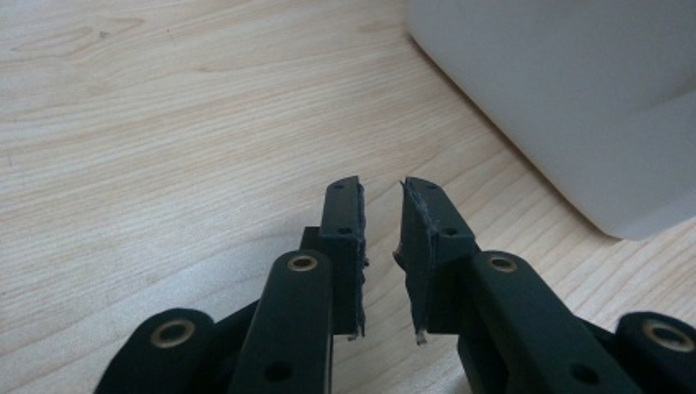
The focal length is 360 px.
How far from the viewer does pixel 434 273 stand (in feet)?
0.258

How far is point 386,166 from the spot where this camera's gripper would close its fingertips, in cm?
4.7

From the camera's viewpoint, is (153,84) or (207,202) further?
(153,84)

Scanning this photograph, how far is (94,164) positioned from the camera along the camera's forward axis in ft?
0.474

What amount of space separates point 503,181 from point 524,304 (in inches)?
4.13

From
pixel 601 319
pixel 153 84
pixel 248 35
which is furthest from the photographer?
pixel 248 35

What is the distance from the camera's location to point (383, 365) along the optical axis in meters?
0.115

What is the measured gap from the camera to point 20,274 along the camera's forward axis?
0.121 m

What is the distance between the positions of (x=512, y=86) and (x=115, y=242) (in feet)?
0.541

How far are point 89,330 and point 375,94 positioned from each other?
0.487ft

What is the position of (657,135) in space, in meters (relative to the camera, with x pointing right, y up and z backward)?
(0.092, 0.019, -0.105)

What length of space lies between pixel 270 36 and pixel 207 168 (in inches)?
3.50

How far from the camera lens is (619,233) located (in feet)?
0.437

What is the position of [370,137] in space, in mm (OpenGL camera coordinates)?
(10, 27, -163)

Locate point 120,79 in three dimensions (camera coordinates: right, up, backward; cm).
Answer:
(-10.9, 5.6, -16.9)

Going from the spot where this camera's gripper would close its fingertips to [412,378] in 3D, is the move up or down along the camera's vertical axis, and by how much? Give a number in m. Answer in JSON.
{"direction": "down", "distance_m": 0.051}

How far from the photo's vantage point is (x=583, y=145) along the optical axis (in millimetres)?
128

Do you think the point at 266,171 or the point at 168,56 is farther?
the point at 168,56

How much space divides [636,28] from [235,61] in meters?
0.162

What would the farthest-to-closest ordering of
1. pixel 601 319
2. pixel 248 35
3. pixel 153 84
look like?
pixel 248 35
pixel 153 84
pixel 601 319

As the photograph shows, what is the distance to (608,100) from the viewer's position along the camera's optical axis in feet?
0.373

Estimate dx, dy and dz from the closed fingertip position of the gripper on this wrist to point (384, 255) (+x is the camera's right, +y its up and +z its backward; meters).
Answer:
(0.004, -0.014, -0.021)

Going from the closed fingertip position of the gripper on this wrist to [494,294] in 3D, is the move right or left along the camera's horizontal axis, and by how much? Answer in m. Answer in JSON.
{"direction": "right", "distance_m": 0.017}

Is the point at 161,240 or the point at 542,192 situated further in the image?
the point at 542,192

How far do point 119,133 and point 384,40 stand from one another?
0.464ft

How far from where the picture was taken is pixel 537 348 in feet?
0.170

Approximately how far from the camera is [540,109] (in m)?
0.138
